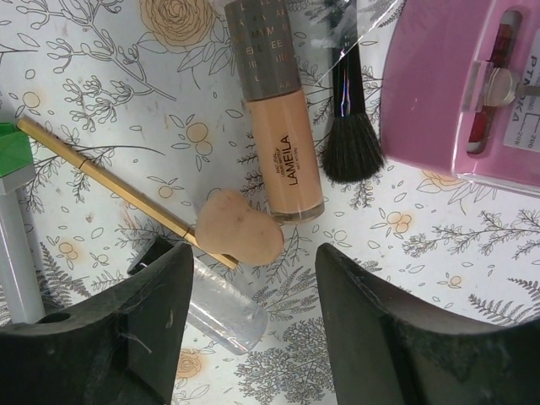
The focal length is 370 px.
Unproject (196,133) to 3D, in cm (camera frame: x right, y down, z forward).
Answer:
(-4.3, -4.0, 21.2)

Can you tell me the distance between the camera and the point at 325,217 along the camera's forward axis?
0.238 m

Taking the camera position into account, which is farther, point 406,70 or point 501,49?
point 406,70

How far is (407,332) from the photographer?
63 millimetres

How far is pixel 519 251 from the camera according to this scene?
10.17 inches

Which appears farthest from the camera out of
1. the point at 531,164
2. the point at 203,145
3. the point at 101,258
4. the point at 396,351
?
the point at 101,258

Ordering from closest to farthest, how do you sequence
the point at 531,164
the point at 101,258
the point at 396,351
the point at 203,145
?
1. the point at 396,351
2. the point at 531,164
3. the point at 203,145
4. the point at 101,258

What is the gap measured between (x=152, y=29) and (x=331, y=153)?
119 mm

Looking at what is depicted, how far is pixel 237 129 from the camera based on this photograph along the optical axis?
213mm

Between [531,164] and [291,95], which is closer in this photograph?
[531,164]

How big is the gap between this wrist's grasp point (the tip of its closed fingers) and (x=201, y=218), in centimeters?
7.0

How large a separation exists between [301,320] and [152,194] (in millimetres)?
139

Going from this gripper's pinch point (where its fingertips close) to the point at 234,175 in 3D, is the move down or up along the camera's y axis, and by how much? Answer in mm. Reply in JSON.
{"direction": "up", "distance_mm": 37}

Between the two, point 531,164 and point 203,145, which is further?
point 203,145

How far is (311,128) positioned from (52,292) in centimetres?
20.4

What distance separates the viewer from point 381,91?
212mm

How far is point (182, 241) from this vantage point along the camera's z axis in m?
0.234

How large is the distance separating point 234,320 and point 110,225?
0.098 metres

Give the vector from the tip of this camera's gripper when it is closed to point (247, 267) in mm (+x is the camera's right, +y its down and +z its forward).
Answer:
(-9, 24, 98)

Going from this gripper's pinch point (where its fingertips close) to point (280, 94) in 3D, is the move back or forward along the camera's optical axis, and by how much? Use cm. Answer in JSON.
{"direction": "forward", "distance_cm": 3.1}

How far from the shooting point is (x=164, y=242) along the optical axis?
0.217m

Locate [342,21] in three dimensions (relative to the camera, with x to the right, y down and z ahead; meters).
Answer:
(0.038, -0.095, 0.193)

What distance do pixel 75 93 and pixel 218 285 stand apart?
0.138 metres

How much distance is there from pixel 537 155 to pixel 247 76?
126 mm

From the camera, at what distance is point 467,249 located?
0.254 m

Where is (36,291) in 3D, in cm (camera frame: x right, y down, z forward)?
(-14.8, 5.6, 22.3)

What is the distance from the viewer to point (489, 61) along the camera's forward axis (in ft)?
0.491
